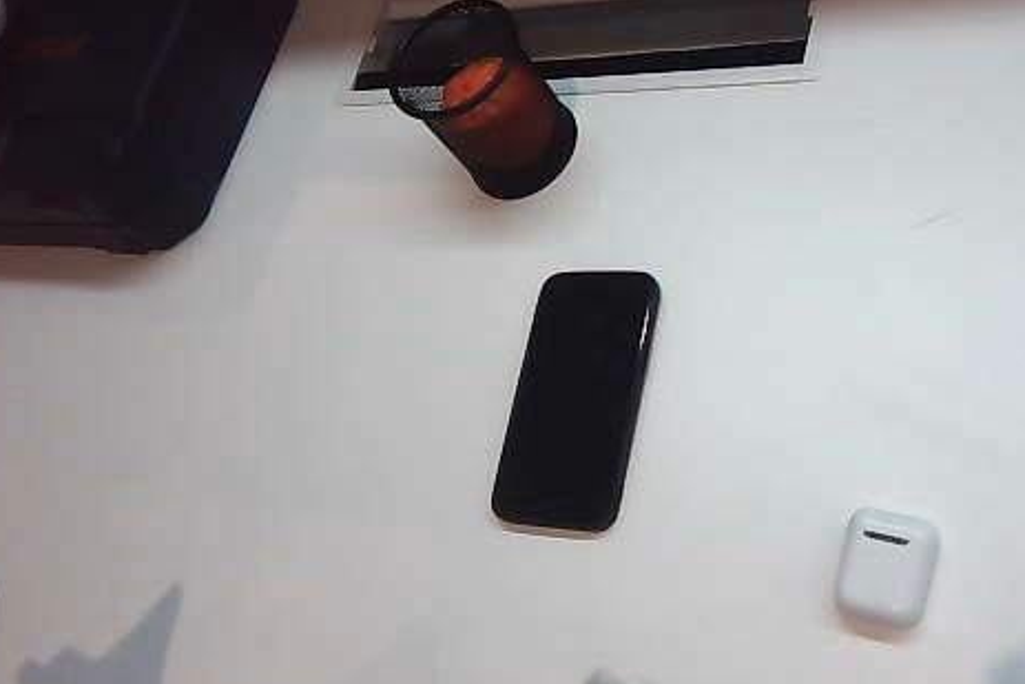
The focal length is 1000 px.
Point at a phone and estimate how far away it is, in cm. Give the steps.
Location: (563, 463)
Opposite edges: (550, 528), (599, 274)
Span in pixels = sqrt((599 - 550)^2 + (528 - 274)^2) = 259 px
True span ≈ 16.2 cm
Distance = focal length * true span / span in pixels = 1000 * 16.2 / 259 = 62.5 cm
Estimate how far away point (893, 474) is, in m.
0.52
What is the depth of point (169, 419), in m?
0.73
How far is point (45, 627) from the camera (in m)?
0.69
